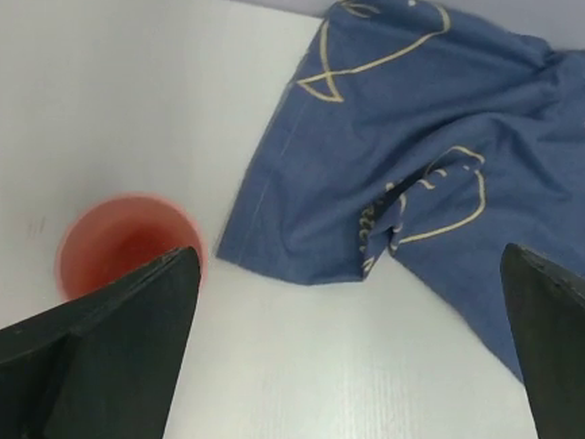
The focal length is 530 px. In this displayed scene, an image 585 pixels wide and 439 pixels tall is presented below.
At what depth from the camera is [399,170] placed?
52.1 cm

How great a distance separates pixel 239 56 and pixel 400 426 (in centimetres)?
37.8

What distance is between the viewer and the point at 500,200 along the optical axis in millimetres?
552

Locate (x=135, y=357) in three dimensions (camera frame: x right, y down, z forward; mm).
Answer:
(-32, 28, 112)

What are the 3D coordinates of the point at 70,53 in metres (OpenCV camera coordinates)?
(-0.194, -0.147, 0.475)

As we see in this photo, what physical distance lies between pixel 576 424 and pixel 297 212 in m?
0.402

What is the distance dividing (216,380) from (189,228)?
160mm

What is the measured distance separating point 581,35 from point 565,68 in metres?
0.039

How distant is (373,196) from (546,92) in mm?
251

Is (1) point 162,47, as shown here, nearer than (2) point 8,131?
No

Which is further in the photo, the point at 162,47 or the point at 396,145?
the point at 396,145

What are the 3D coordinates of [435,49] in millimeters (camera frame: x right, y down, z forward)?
(158, -188, 562)

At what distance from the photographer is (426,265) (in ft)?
1.683

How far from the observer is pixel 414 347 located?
0.495 metres

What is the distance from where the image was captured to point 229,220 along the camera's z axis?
47.6cm

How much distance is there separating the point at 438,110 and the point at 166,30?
28.4cm

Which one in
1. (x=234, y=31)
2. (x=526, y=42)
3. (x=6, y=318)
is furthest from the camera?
(x=526, y=42)

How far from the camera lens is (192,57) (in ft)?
1.644

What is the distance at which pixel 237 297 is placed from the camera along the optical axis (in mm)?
466

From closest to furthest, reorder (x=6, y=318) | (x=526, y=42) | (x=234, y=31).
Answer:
(x=6, y=318) < (x=234, y=31) < (x=526, y=42)

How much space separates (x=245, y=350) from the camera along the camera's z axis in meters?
0.459

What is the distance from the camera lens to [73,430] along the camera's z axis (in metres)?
0.090

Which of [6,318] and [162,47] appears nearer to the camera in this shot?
[6,318]
